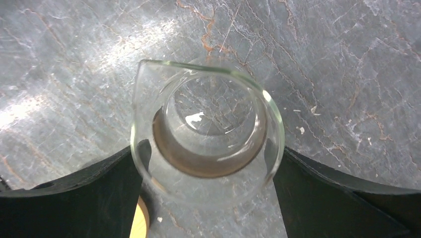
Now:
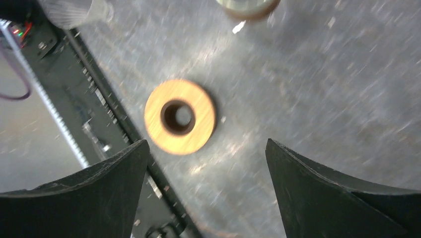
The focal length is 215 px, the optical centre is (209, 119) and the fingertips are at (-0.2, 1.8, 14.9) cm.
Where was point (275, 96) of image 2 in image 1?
[225, 199]
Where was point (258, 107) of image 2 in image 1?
[204, 211]
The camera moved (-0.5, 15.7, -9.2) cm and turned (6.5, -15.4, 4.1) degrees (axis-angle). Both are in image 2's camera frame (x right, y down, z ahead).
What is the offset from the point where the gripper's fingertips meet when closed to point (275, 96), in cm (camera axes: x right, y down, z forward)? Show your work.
In image 1: (225, 199)
Lens distortion: small
Without the rotation = (225, 199) rotated by (-6.5, 15.4, -4.1) degrees = (296, 231)
Parallax in y = 231 - 96 = 135 px
Pixels from centre = 231 - 119 = 112 px
Depth = (focal length * move down - pixels from centre * move ahead) / parallax = (215 * 15.7 - 112 * (-9.2)) / 135 = (3375.5 - (-1030.4)) / 135 = 4405.9 / 135 = 32.6 cm
Right of the camera = (x - centre x) * depth / focal length = (275 - 209) * 32.6 / 215 = 10.0 cm
Down from the camera = (y - centre y) * depth / focal length = (96 - 119) * 32.6 / 215 = -3.5 cm
Offset = (right, down, depth) - fingertips = (10.0, -3.5, 32.6) - (-0.2, 1.8, 14.9) = (10.2, -5.3, 17.7) cm
Between the fingers? no
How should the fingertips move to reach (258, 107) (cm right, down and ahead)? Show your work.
In image 1: (204, 211)
Lens distortion: small
Without the rotation = (204, 211) rotated by (-6.5, 15.4, -4.1) degrees = (273, 244)
Parallax in y = 244 - 107 = 137 px
Pixels from centre = 244 - 119 = 125 px
Depth = (focal length * move down - pixels from centre * move ahead) / parallax = (215 * 15.7 - 125 * (-9.2)) / 137 = (3375.5 - (-1150)) / 137 = 4525.5 / 137 = 33.0 cm
Right of the camera = (x - centre x) * depth / focal length = (258 - 209) * 33.0 / 215 = 7.5 cm
Down from the camera = (y - centre y) * depth / focal length = (107 - 119) * 33.0 / 215 = -1.8 cm
Offset = (right, down, depth) - fingertips = (7.5, -1.8, 33.0) - (-0.2, 1.8, 14.9) = (7.7, -3.6, 18.1) cm
Between the fingers? no
